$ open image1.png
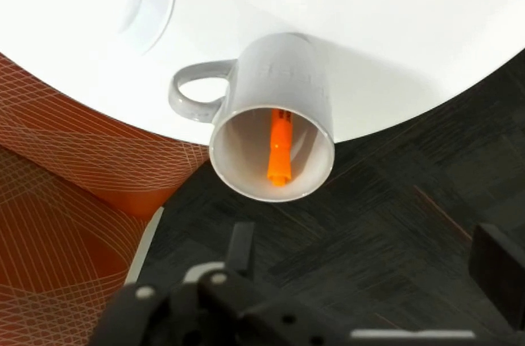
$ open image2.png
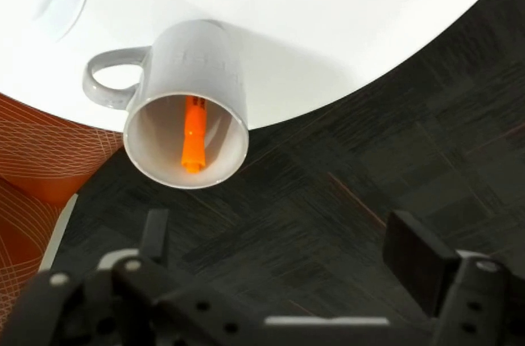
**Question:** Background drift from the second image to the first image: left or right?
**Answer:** Right

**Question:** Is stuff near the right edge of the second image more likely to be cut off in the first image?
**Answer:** Yes

